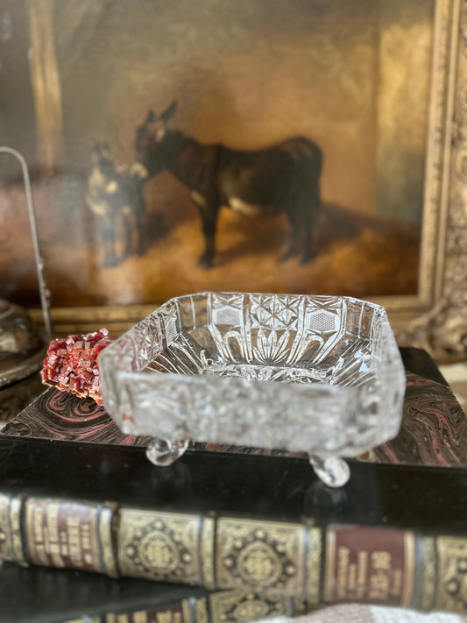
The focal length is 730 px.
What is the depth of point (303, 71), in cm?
58.0
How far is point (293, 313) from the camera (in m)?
0.414
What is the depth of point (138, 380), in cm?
30.1
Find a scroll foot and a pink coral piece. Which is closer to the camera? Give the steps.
Scroll foot: at (166, 450), depth ≈ 33.6 cm
Pink coral piece: at (76, 364), depth ≈ 38.9 cm
Compare the depths: 33.6 < 38.9
Answer: scroll foot
